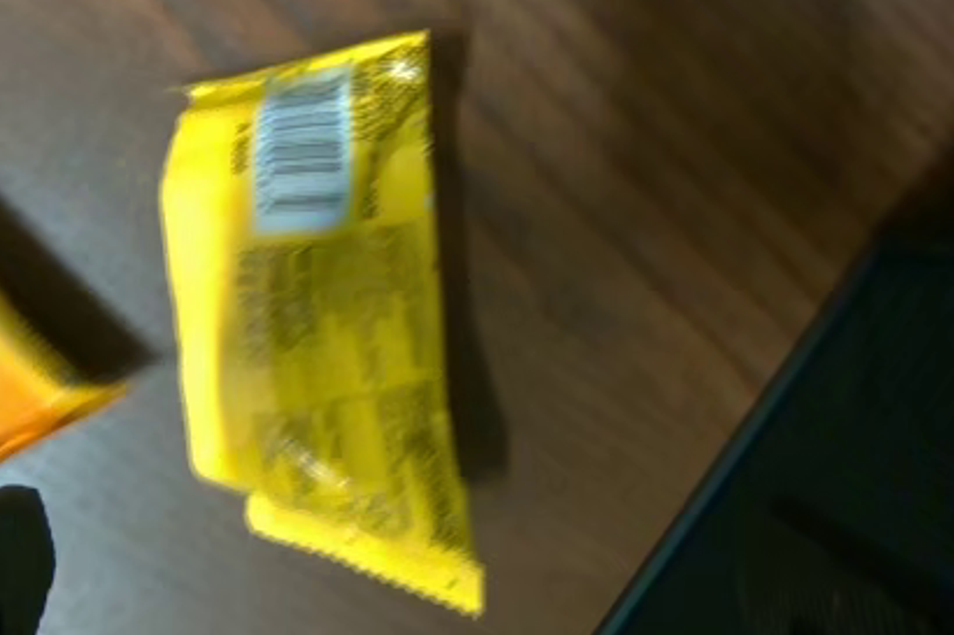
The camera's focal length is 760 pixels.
### Do you know how wide the yellow snack packet at (301, 229) is? Round it.
2 inches.

### Longest visible extent of the yellow snack packet at (301, 229)? Round it.
4 inches.

